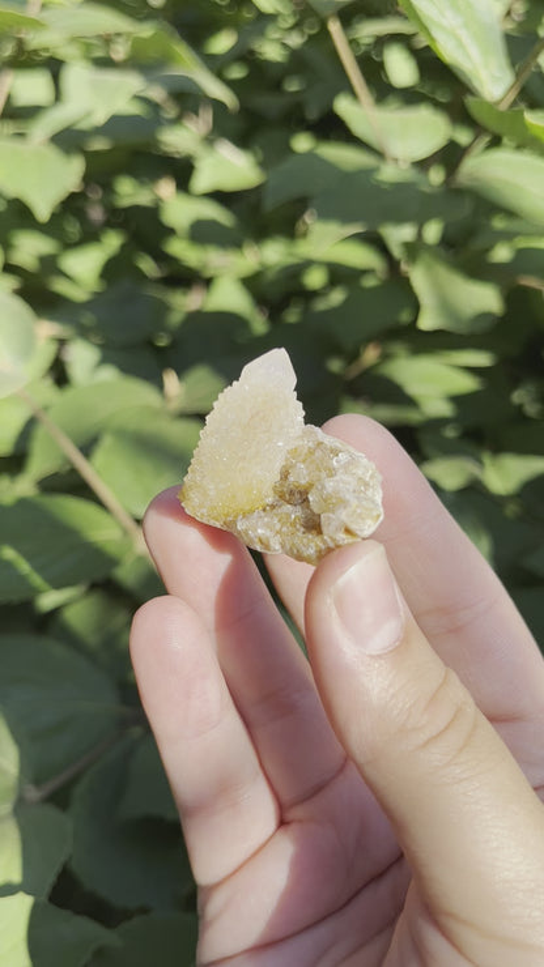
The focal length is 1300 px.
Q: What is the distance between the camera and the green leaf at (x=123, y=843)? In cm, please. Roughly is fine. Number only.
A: 55
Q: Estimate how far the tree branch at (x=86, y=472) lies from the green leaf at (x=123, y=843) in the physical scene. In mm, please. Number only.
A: 157
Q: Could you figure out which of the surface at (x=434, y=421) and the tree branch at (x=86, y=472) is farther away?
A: surface at (x=434, y=421)
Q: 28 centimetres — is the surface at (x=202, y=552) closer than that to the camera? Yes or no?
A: No
